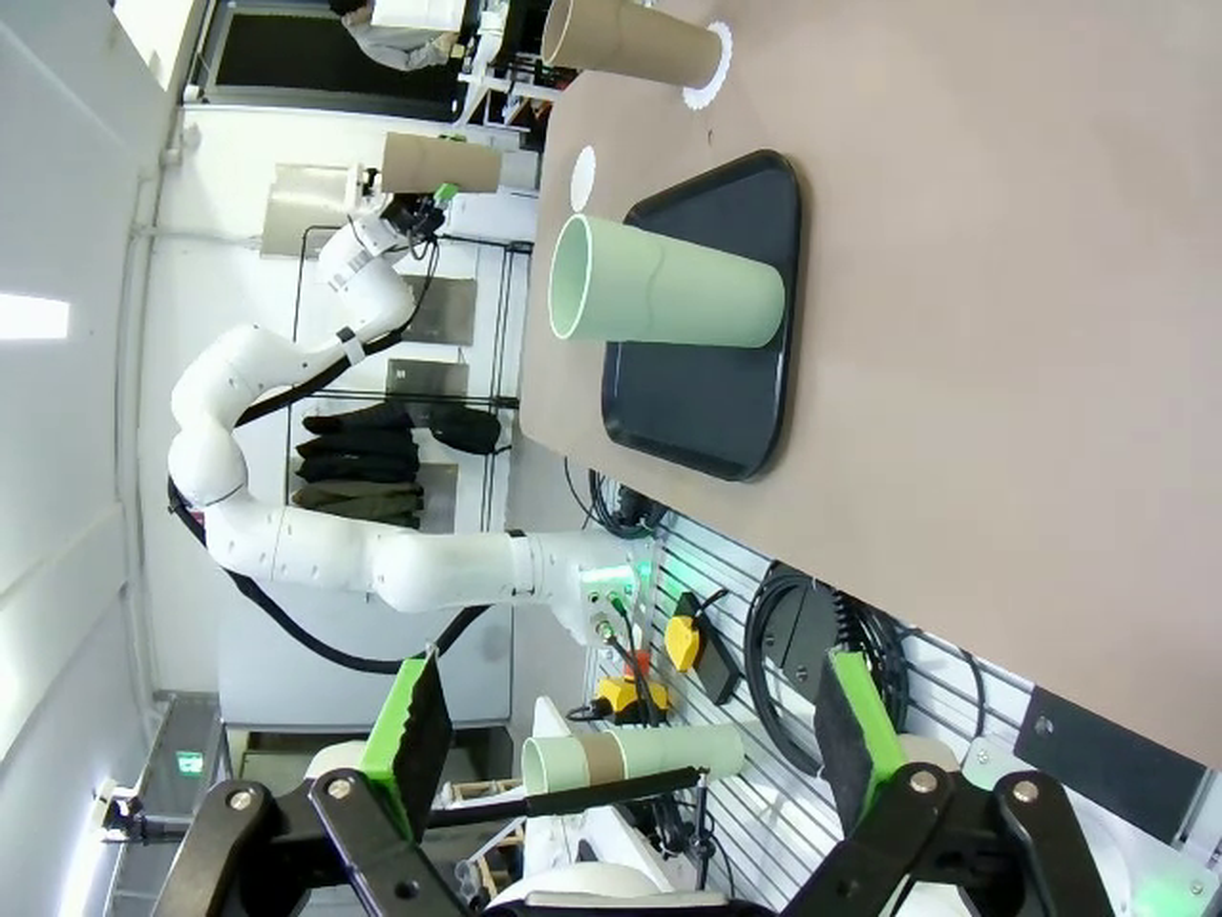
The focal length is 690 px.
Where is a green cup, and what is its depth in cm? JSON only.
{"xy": [625, 281], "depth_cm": 43.3}
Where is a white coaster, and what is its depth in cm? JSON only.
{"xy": [697, 100], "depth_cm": 61.6}
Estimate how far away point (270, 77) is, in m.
3.656
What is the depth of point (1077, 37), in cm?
24.2
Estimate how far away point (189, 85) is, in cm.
340.5
